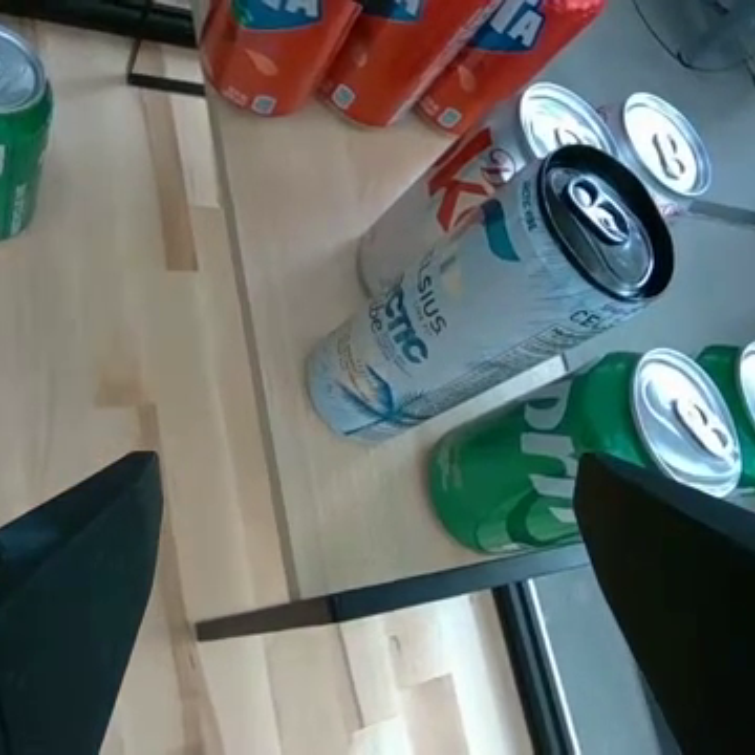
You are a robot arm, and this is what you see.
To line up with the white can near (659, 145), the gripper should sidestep right.
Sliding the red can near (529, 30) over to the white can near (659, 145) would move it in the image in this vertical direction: down.
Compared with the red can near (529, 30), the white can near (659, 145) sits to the right in the photo.
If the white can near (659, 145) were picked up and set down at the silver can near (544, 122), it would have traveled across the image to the left.
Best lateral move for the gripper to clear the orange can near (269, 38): right.
